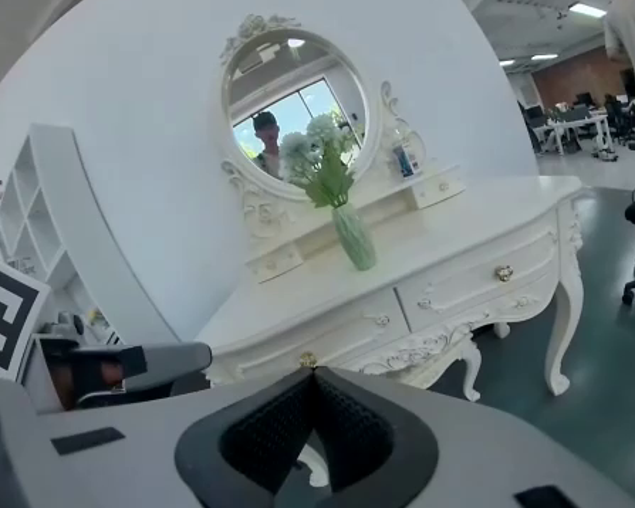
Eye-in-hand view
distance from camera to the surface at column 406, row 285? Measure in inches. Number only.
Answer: 14
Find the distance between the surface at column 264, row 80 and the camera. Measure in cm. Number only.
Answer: 62
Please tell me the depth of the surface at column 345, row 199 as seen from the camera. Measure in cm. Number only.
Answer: 38
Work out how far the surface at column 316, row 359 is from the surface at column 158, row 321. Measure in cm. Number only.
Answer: 89
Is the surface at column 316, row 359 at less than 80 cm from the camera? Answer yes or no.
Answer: yes
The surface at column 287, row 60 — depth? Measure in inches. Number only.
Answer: 24
